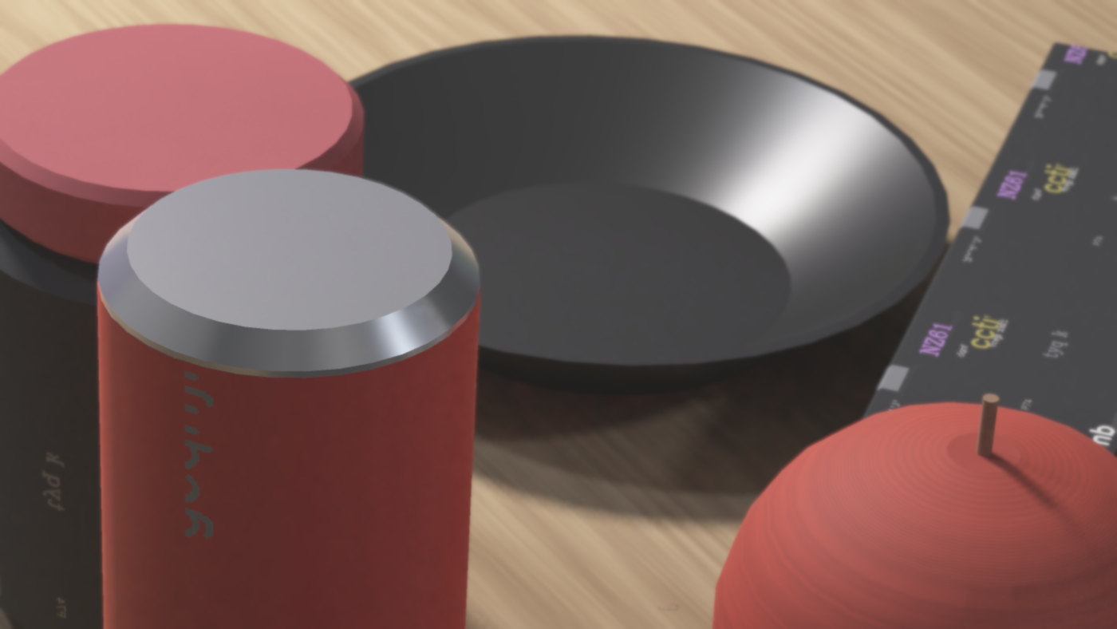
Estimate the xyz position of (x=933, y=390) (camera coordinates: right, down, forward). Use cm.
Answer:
(6.9, 1.4, 66.9)

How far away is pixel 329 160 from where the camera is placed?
60.6 cm

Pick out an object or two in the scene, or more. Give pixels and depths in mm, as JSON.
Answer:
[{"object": "plate", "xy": [653, 203], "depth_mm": 790}]

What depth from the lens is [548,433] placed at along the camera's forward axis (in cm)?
71.6

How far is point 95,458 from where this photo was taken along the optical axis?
2.016 ft

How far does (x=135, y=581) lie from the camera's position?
0.51m

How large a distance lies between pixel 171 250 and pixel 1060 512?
0.500ft

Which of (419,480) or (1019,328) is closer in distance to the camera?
(419,480)

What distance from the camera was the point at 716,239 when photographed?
777mm

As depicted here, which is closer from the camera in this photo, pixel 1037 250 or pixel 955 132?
pixel 1037 250

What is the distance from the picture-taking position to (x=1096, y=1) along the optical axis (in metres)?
0.90

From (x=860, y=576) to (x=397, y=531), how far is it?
0.303 feet

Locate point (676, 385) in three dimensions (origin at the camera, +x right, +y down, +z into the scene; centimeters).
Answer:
(2.4, 1.4, 72.4)

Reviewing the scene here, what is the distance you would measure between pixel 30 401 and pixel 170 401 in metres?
0.13

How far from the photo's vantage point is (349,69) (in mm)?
847

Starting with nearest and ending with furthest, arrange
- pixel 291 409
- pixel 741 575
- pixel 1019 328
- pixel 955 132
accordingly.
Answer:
pixel 291 409
pixel 741 575
pixel 1019 328
pixel 955 132

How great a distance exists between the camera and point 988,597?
1.831ft

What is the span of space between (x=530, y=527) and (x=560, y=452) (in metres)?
0.03
